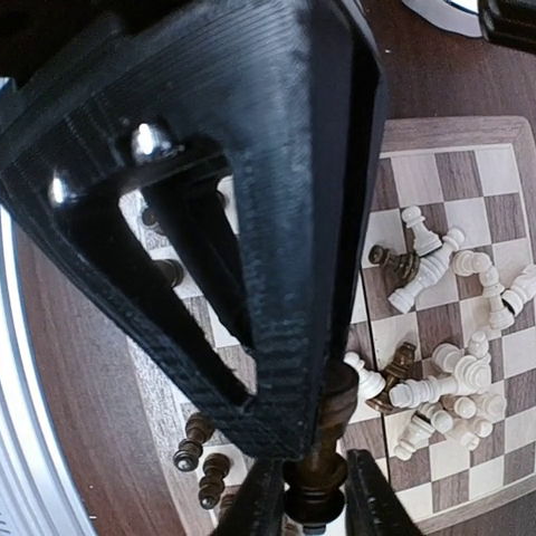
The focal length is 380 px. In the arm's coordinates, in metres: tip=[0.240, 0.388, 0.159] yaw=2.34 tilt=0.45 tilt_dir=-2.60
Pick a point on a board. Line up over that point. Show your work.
Board: at (468, 170)
Going straight down, the gripper lands at: (315, 467)
Error right in the picture ≈ 0.113 m
Error up in the picture ≈ 0.115 m
Picture right, in the arm's axes = (cos(yaw), sin(yaw)) = (cos(2.34), sin(2.34)) = (-0.696, 0.718)
Picture up, in the arm's axes = (-sin(yaw), cos(yaw)) = (-0.718, -0.696)
Move = error right × picture right + error up × picture up = 0.113 × (-0.696, 0.718) + 0.115 × (-0.718, -0.696) = (-0.161, 0.001) m
New position = tip + move = (0.240, 0.388) + (-0.161, 0.001) = (0.079, 0.389) m
Length of the move = √((-0.161)² + 0.001²) = 0.161 m
Lined up to begin with (within 0.02 m)? 0.161 ≥ 0.02, so no
